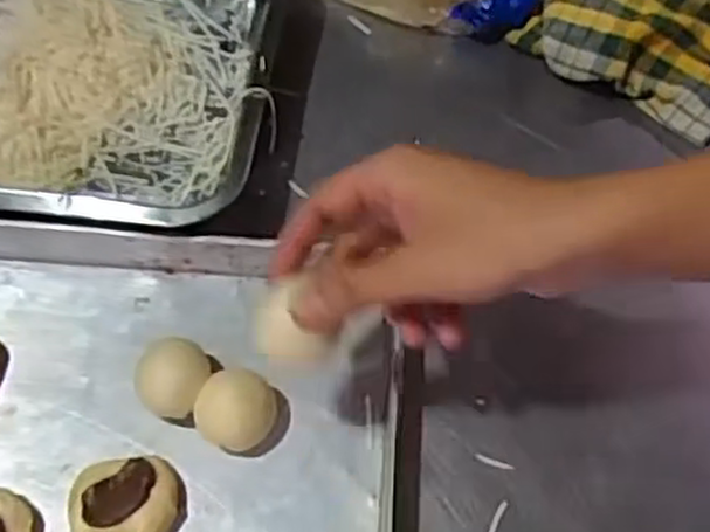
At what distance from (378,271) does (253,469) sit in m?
0.146

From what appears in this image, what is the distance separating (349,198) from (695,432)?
9.10 inches

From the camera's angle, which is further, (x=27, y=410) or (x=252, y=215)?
(x=252, y=215)

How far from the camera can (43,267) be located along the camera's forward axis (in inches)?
20.75

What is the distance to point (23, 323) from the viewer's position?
50.5 centimetres

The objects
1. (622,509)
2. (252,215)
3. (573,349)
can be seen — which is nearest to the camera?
(622,509)

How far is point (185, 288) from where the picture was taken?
52.1 centimetres

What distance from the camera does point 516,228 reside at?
1.178 feet

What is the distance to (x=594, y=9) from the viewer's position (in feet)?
1.950

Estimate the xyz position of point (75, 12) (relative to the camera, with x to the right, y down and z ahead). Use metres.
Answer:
(-0.188, -0.171, 0.619)

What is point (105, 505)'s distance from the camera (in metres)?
0.437

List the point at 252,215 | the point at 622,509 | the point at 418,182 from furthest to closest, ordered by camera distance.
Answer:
the point at 252,215 → the point at 622,509 → the point at 418,182

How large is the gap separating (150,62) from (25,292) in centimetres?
18.1

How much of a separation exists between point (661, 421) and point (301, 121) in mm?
302

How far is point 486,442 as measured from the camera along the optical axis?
0.465 m

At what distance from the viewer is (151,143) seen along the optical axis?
1.883 feet

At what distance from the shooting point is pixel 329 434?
469 millimetres

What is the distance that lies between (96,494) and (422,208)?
0.724ft

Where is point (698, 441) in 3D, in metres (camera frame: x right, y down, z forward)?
(0.187, 0.095, 0.455)

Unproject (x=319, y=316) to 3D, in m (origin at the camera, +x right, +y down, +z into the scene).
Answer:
(-0.015, 0.023, 0.388)

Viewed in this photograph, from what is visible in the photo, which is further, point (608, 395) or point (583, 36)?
point (583, 36)

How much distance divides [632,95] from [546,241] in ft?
0.955

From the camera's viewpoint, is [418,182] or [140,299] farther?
[140,299]
